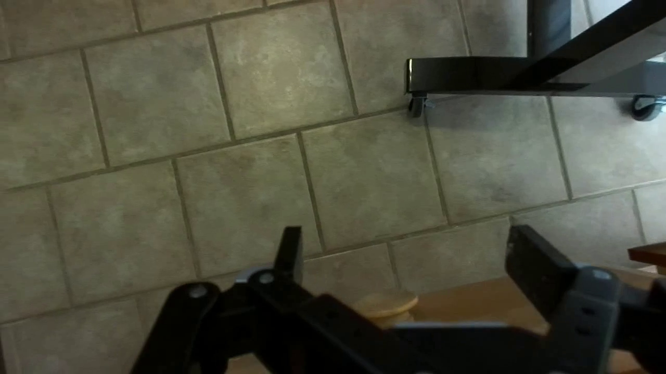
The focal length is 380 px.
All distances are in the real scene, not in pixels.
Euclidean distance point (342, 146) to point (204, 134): 32.7 centimetres
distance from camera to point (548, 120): 91.5 centimetres
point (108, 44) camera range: 90.1 centimetres
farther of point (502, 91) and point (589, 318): point (502, 91)
